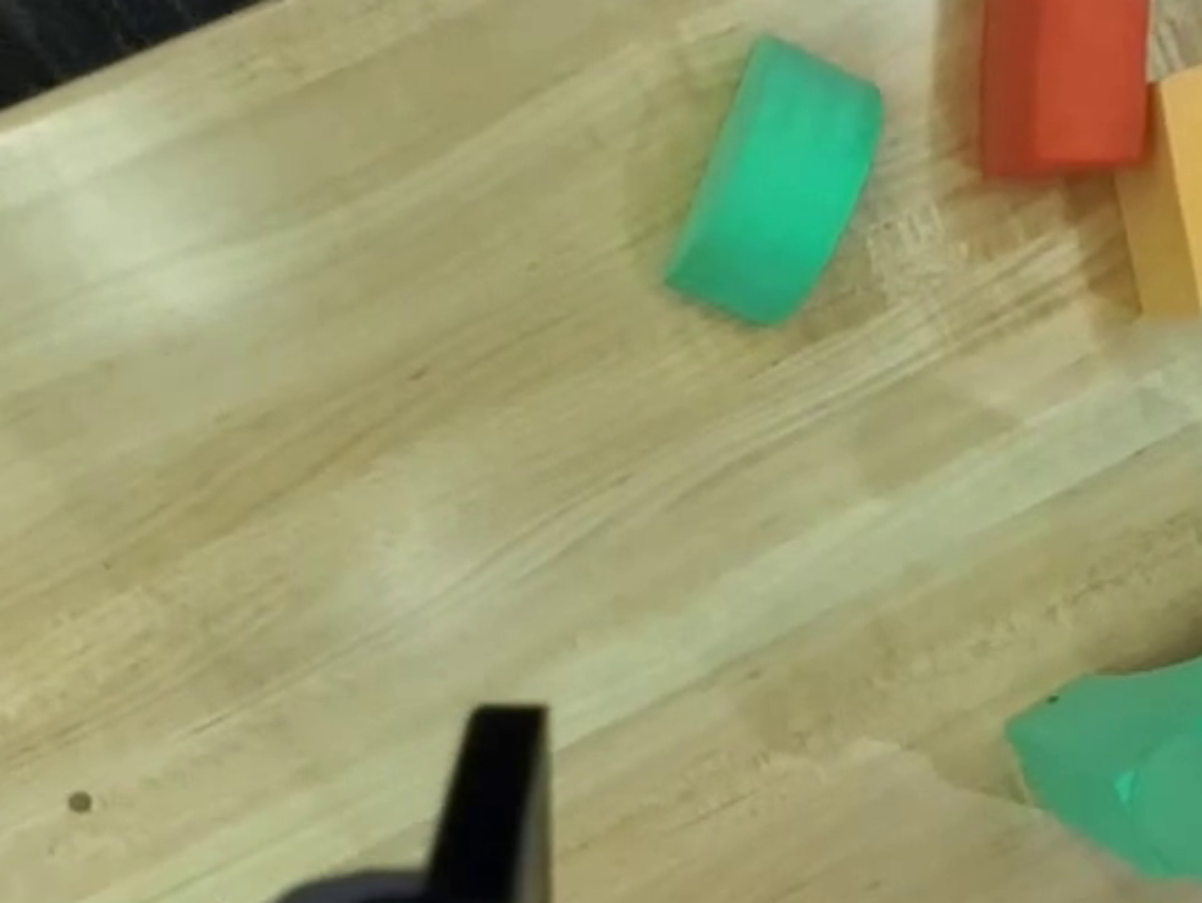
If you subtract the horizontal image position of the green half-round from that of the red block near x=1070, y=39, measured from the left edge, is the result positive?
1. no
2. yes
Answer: 2.
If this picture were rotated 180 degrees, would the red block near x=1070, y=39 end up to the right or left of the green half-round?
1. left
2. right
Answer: 1.
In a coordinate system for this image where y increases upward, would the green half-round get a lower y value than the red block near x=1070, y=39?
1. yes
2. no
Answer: 1.
